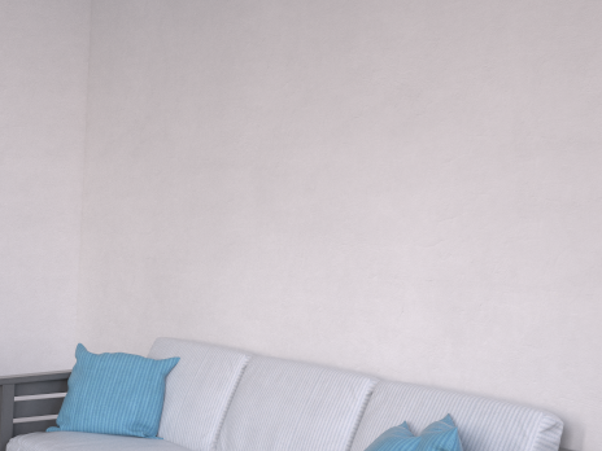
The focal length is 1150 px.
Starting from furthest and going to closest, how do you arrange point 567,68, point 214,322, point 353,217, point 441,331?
point 214,322 > point 353,217 > point 441,331 > point 567,68

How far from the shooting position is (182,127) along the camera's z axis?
4.85 meters

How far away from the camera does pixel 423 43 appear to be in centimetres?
371

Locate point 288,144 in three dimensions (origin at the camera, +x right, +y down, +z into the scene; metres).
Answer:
(-0.05, -0.30, 4.24)

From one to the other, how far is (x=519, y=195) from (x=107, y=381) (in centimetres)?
176

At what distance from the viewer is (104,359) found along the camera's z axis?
433 centimetres

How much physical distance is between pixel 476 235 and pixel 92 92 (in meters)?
2.65

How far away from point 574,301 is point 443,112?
76 cm

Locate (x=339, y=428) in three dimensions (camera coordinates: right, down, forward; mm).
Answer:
(115, 621, 3530)

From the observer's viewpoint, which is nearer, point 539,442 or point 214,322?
point 539,442

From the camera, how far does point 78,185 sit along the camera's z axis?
5.56 m

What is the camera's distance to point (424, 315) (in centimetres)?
363

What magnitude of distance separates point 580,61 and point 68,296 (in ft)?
10.1

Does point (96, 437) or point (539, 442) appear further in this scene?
point (96, 437)

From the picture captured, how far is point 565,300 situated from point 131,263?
7.98 feet

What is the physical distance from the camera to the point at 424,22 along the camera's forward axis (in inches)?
146

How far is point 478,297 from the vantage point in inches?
136

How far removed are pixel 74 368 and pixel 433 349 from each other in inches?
59.0

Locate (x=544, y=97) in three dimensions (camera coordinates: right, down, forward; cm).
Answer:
(67, -35, 331)

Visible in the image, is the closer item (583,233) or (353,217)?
(583,233)

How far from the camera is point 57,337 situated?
18.1 feet

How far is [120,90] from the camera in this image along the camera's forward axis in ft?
17.4

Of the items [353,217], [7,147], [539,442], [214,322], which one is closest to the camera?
[539,442]
